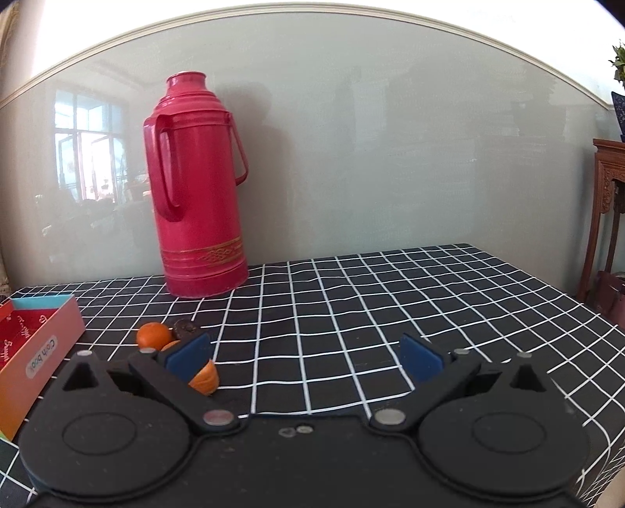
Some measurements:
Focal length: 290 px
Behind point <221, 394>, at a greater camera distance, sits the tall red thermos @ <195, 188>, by 0.152m.
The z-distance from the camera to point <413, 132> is 0.544m.
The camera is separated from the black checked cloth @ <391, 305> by 0.382m.
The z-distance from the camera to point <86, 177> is 0.487m.
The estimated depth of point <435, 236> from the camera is 0.619m.
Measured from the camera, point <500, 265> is 0.472m away.
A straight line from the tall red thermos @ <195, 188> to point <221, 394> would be 0.288m long.
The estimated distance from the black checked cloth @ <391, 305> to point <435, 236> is 0.321m.
